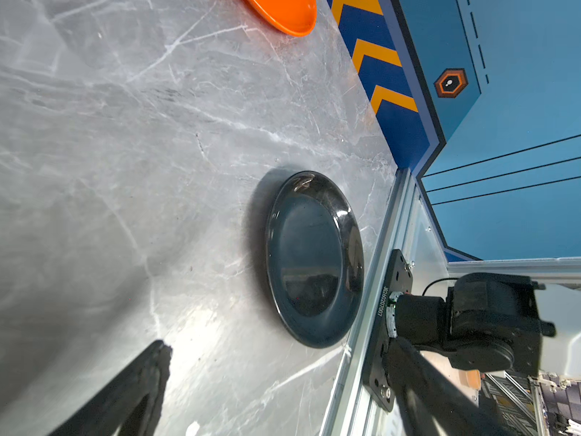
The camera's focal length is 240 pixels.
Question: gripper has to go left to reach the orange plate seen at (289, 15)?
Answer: No.

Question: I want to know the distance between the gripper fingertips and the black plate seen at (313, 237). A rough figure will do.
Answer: I'd put it at 16 cm.

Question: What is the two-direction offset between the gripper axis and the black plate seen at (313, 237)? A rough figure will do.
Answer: The gripper should go 4 cm right and 4 cm down.

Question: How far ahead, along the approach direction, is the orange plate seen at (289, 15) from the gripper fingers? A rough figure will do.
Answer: Something like 27 cm.

